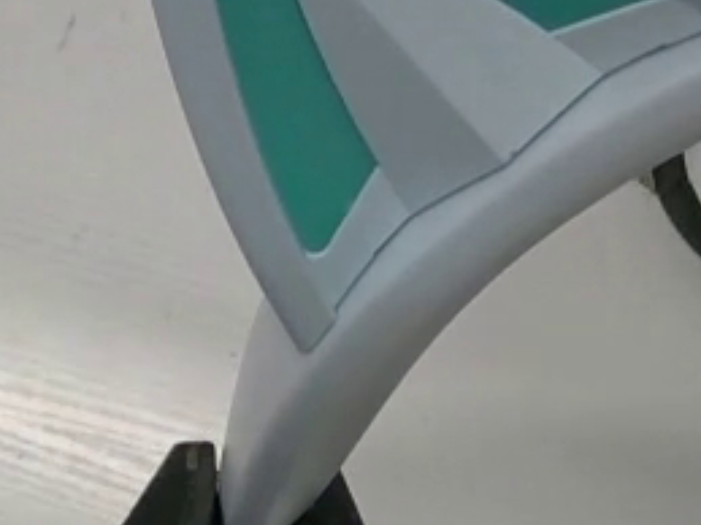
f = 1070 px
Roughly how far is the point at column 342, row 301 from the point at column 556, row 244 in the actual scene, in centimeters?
I get 34.3 cm.

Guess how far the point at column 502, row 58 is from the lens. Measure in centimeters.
Somewhere near 8.8 cm.

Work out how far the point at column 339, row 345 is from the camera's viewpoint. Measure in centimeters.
Estimated at 10.0 cm.

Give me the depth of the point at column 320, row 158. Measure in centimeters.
The depth is 9.4 cm.

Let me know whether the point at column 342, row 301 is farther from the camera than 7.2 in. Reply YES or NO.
NO.

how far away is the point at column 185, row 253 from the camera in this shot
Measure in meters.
Its depth is about 0.421 m.

